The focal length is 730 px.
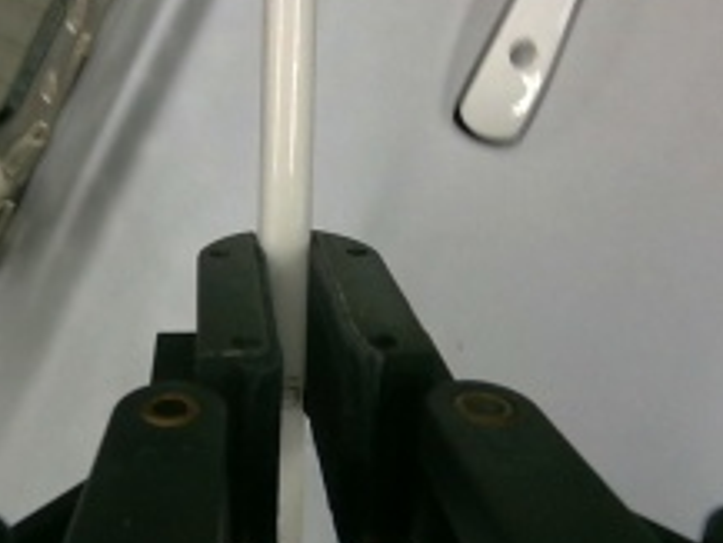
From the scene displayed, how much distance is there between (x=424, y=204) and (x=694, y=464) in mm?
87

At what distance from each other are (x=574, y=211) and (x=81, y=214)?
0.12m

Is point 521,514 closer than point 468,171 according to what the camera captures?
Yes

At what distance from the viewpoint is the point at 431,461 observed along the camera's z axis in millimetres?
68

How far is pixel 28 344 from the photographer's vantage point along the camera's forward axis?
165 millimetres

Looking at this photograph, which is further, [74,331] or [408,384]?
[74,331]

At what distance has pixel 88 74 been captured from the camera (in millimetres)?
171

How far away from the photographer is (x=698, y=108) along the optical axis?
0.634 feet

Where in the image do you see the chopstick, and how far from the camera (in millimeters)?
[284, 94], 81 millimeters

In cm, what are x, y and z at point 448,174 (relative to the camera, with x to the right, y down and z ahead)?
(2.0, -2.4, 18.3)

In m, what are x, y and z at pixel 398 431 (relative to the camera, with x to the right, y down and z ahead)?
(0.003, 0.016, 0.074)

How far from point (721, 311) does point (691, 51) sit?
0.209 ft

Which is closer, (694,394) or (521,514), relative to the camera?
(521,514)

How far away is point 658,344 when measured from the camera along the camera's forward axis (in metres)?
0.19

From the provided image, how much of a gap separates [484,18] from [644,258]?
0.07 metres

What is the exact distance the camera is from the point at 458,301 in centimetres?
18.2

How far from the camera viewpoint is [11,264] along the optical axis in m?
0.17

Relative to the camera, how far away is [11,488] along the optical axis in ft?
0.54
